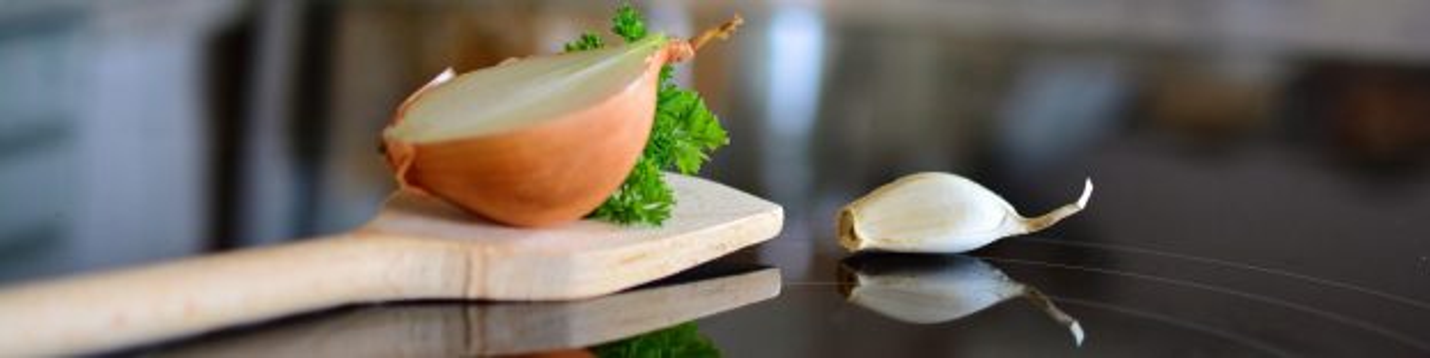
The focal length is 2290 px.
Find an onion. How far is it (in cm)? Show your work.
Pixel: (535, 131)
Opposite edges: (393, 173), (733, 30)
Size in the image = √((733 − 393)² + (173 − 30)²) = 369 px
Actual size ≈ 7.5 cm
Distance from the camera = focal length × actual size ÷ size in the image = 2290 × 7.5 ÷ 369 = 46.5 cm
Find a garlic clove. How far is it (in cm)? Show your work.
Pixel: (937, 216)
Opposite edges: (838, 221), (1086, 205)
Size in the image = √((1086 − 838)² + (221 − 205)²) = 249 px
Actual size ≈ 5.5 cm
Distance from the camera = focal length × actual size ÷ size in the image = 2290 × 5.5 ÷ 249 = 50.6 cm
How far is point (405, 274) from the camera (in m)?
0.452
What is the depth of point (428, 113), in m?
0.473
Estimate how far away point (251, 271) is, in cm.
42.5
